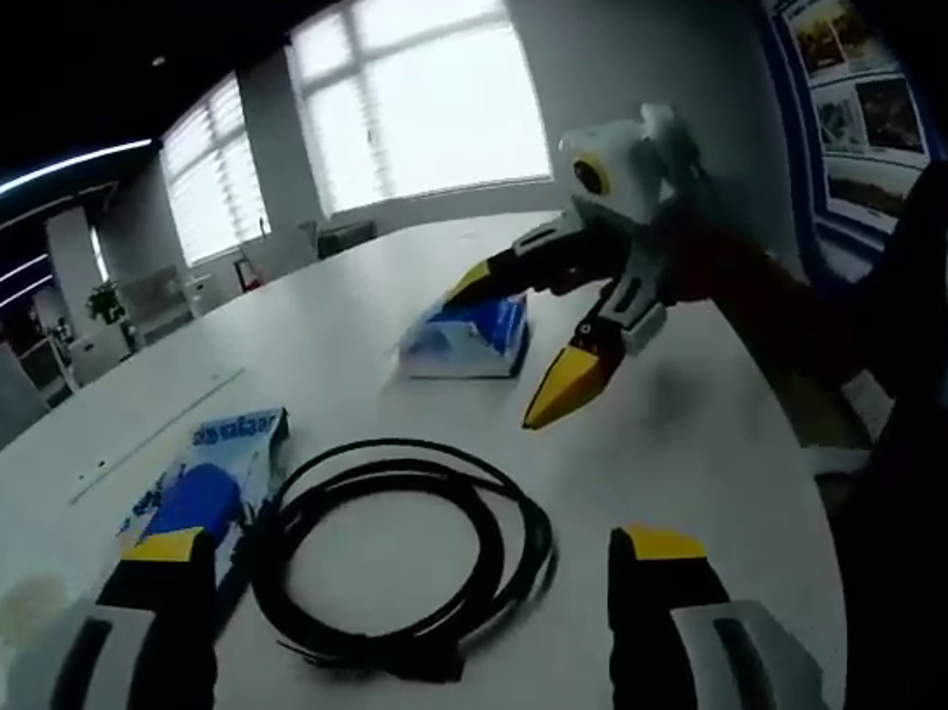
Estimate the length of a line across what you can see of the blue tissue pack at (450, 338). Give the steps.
Real span ≈ 11.5 cm
Edges: (399, 341), (527, 336)
Apparent span = sqrt((527 - 399)^2 + (341 - 336)^2) = 128 px
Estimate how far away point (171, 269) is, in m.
2.052
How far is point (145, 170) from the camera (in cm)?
344.7
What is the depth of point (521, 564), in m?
0.137
